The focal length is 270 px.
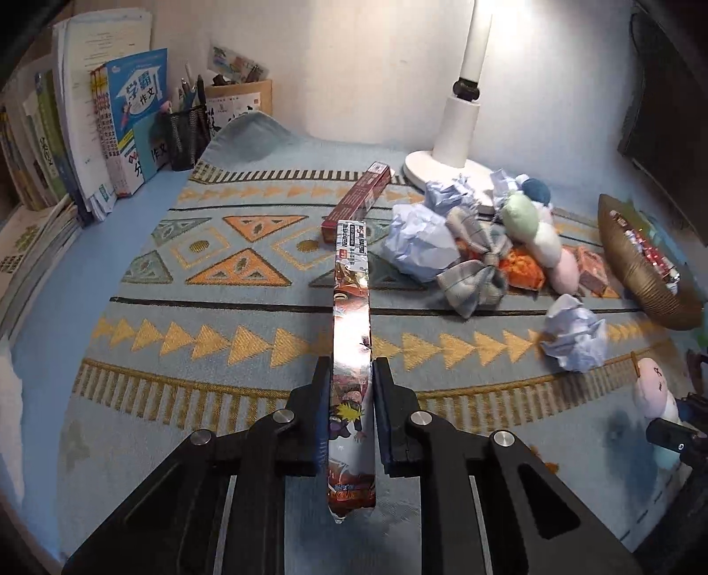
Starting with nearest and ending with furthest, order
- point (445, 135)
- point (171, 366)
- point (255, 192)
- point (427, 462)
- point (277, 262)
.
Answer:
point (427, 462) < point (171, 366) < point (277, 262) < point (255, 192) < point (445, 135)

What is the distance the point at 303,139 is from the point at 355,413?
15.54 inches

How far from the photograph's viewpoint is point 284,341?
0.531ft

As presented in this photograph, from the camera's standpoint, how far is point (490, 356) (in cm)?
16.4

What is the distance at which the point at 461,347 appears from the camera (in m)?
0.167

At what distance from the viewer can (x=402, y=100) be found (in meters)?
0.328

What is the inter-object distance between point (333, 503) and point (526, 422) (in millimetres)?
130

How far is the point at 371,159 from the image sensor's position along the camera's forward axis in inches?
13.72

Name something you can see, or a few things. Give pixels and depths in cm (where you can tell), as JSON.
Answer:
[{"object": "plush", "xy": [650, 389]}, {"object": "dark red box", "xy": [358, 198], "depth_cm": 23.8}, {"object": "patterned blue rug", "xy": [213, 310], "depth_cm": 17.1}]

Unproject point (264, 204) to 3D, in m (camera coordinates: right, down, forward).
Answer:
(-0.089, -0.094, 0.258)

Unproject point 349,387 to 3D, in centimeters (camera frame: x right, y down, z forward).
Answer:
(-0.1, 3.7, 10.5)

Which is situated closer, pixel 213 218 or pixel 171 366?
pixel 171 366

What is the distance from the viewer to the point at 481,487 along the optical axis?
5.9 cm

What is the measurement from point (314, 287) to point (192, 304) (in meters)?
0.091

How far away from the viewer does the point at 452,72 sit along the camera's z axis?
283 millimetres

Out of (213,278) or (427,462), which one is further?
(213,278)

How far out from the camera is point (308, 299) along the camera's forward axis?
0.604 ft

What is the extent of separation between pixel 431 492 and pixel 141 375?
0.574ft
